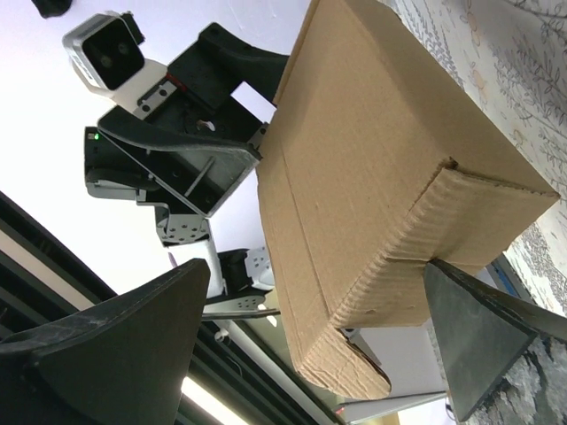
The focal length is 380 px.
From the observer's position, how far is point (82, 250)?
1052 mm

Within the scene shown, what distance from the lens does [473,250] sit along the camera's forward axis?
0.141 m

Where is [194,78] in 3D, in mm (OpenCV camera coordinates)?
(-72, -110, 322)

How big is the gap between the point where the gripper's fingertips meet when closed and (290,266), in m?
0.066

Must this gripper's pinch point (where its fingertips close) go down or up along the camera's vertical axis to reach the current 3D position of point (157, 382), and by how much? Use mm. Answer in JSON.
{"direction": "down", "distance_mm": 25}

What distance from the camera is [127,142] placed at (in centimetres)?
27.1

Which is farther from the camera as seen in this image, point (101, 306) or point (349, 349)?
point (349, 349)

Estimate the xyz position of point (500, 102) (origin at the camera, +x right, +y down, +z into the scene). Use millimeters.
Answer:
(107, -54, 179)

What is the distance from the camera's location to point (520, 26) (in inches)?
5.02

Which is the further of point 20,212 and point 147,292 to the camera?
point 20,212

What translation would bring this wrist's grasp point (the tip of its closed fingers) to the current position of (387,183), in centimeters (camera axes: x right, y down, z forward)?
(2.7, -3.1, -0.5)

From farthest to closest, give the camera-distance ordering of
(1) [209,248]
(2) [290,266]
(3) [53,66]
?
1. (3) [53,66]
2. (1) [209,248]
3. (2) [290,266]

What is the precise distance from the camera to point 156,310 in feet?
0.343

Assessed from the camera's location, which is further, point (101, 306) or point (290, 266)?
point (290, 266)

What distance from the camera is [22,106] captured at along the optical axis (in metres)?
0.824

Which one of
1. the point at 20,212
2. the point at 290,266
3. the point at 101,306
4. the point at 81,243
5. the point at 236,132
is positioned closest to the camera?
the point at 101,306

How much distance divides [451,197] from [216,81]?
0.842ft

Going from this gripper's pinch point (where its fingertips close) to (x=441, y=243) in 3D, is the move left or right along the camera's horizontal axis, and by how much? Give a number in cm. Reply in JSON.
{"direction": "right", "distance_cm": 4.5}

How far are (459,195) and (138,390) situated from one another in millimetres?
107

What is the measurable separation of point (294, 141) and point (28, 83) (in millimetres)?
776

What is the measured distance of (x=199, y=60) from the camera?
327mm

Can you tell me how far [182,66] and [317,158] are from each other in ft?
0.578

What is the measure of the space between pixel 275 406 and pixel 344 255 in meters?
3.614

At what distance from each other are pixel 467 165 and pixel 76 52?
0.921ft

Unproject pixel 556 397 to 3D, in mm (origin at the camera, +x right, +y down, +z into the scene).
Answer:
(48, 32, 62)

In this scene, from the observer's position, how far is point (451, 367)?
11.3 centimetres

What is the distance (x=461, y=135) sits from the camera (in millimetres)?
132
